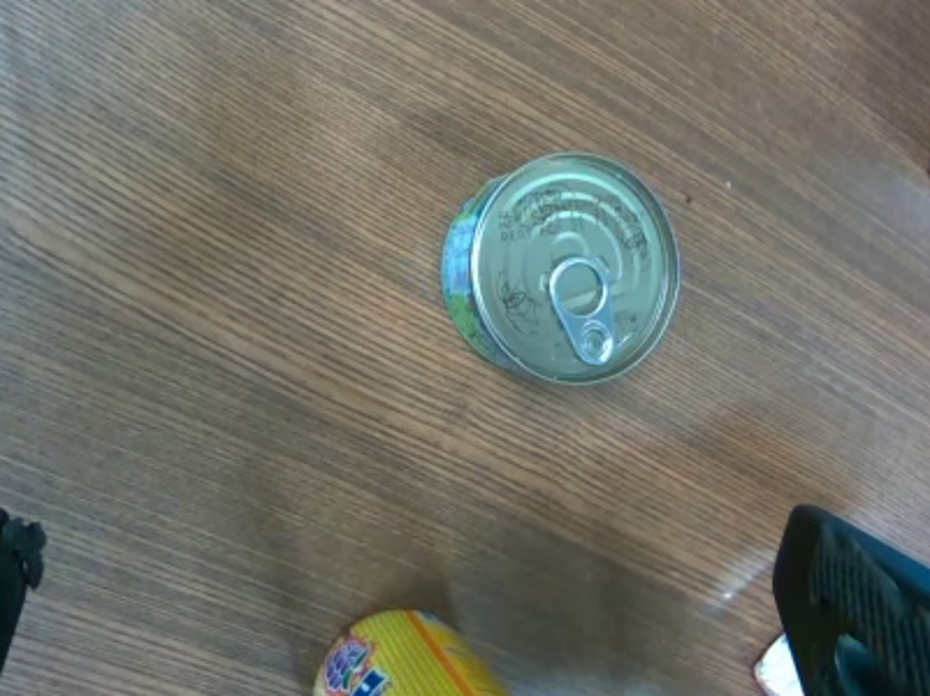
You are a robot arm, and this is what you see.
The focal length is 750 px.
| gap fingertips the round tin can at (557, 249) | 16.5 centimeters |
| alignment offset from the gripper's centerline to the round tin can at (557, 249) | right by 5.1 centimeters and down by 2.6 centimeters |
